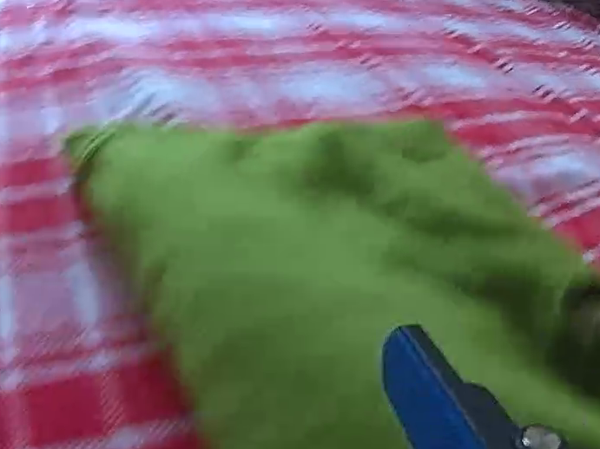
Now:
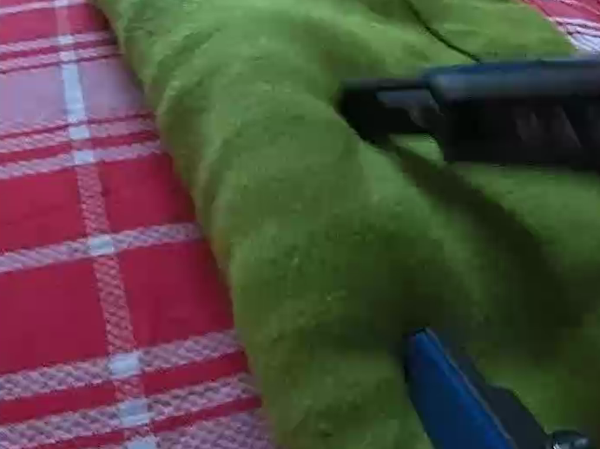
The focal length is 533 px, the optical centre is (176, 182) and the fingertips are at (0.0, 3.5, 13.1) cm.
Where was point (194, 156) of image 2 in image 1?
[187, 365]
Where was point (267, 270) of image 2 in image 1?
out of view
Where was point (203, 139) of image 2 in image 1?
[193, 351]
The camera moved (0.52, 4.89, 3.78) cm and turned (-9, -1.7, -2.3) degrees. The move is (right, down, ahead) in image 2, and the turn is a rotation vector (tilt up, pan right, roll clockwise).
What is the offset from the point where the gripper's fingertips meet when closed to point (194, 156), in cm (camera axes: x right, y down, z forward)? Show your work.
Same point in image 1: (187, 365)
Lens distortion: too large to triangulate
Depth by eye ≈ 15.8 cm
Right of the camera = (x - centre x) · depth / focal length = (194 - 176) · 15.8 / 533 = 0.5 cm
Down from the camera = (y - centre y) · depth / focal length = (156 - 182) · 15.8 / 533 = -0.8 cm
Offset = (right, down, depth) - fingertips = (0.5, -0.8, 15.8) - (0.0, 3.5, 13.1) = (0.5, -4.3, 2.7) cm
Would closing now pinch that exact spot? no
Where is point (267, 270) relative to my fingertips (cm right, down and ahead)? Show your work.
Same point in image 1: out of view, so can't triangulate
Depth by eye ≈ 11.8 cm
Right of the camera = (x - centre x) · depth / focal length = (267 - 176) · 11.8 / 533 = 2.0 cm
Down from the camera = (y - centre y) · depth / focal length = (270 - 182) · 11.8 / 533 = 1.9 cm
Offset = (right, down, depth) - fingertips = (2.0, 1.9, 11.8) - (0.0, 3.5, 13.1) = (2.0, -1.6, -1.3) cm
Would closing now pinch that exact spot? maybe
